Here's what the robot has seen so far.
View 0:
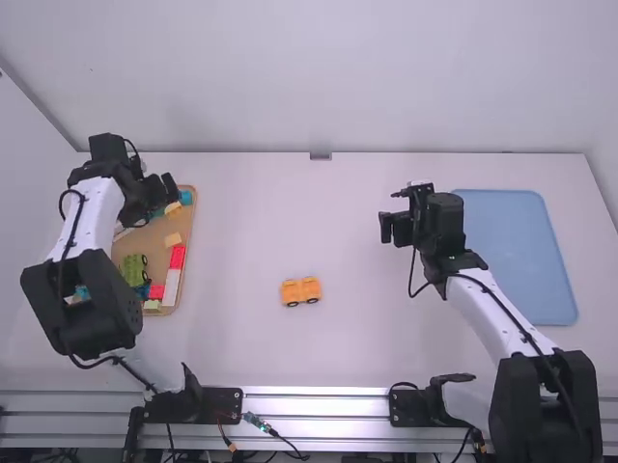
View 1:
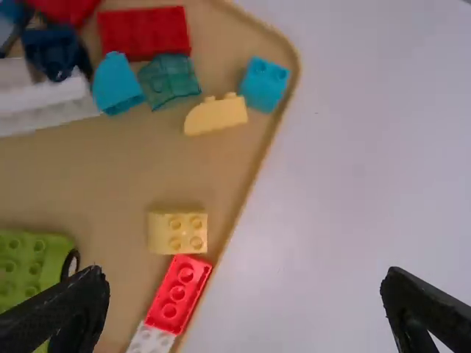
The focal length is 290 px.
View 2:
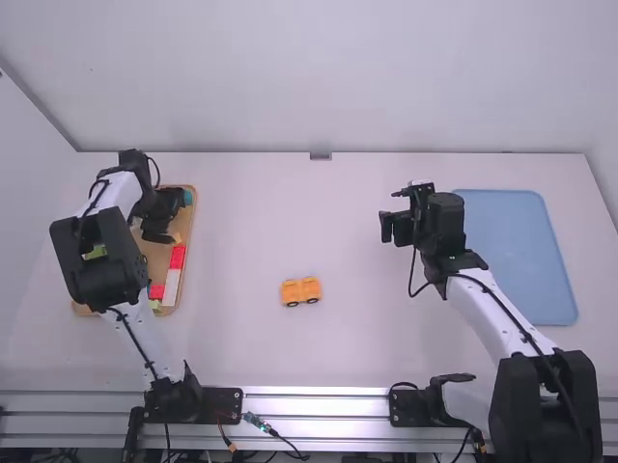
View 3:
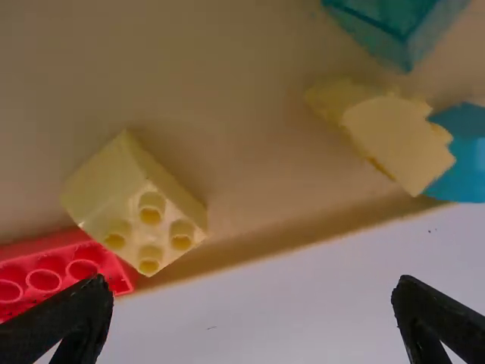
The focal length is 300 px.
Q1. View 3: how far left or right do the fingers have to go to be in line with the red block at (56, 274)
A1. Left 8.0 centimetres

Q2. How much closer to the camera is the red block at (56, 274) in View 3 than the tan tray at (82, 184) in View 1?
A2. 10.5 centimetres

